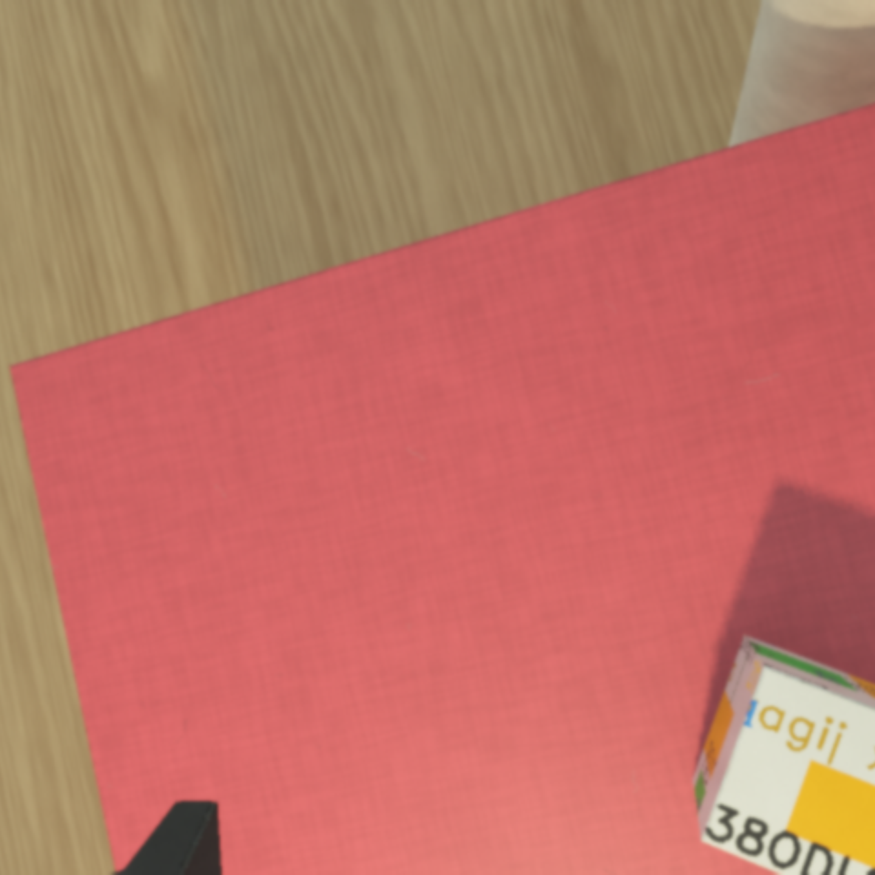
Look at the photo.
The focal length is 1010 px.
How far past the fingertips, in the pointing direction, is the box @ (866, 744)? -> 17.9 cm.
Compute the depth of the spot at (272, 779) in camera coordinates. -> 44.4 cm.
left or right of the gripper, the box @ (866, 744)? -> Right.
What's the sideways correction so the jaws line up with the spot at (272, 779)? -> 9.9 cm left.
